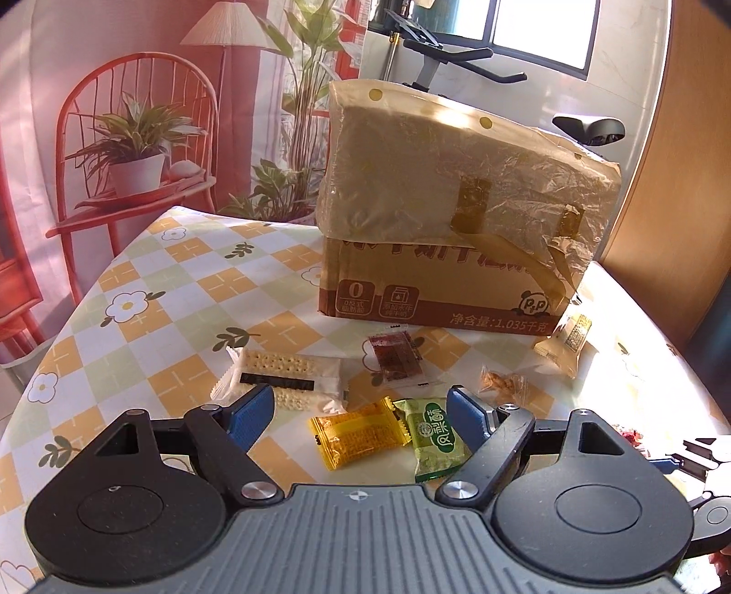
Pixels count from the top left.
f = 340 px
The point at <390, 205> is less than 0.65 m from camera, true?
yes
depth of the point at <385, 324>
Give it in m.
Roughly 0.359 m.
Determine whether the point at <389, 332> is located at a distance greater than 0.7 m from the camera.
no
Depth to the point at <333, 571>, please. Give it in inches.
Close to 1.6 in.
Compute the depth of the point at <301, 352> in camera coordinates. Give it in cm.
Somewhere near 31.6 cm.
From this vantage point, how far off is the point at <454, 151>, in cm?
I'd say 24.4 cm.
